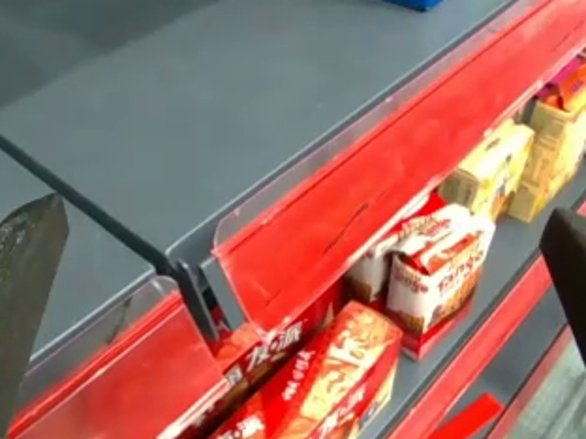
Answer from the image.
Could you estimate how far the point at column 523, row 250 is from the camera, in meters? It's 0.772 meters away.
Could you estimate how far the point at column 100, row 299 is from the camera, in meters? It's 0.193 meters away.
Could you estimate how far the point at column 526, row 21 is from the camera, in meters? It's 0.337 meters away.
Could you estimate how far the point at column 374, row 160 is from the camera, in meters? It's 0.261 meters away.
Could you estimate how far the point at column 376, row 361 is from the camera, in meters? It's 0.538 meters away.
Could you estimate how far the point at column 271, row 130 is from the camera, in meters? It's 0.257 meters away.
